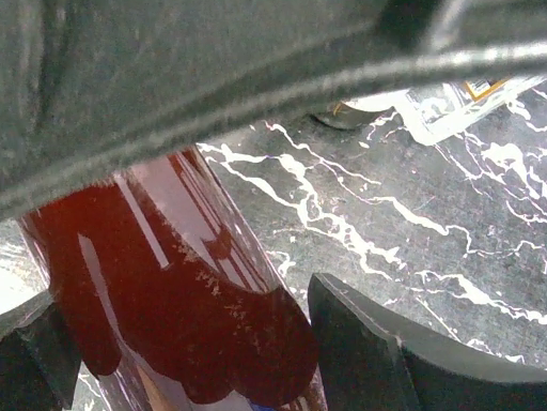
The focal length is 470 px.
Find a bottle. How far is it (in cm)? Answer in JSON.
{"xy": [187, 323], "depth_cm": 9.6}
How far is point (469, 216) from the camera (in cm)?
35.5
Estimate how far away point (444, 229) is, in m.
0.35
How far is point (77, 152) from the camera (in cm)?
6.2
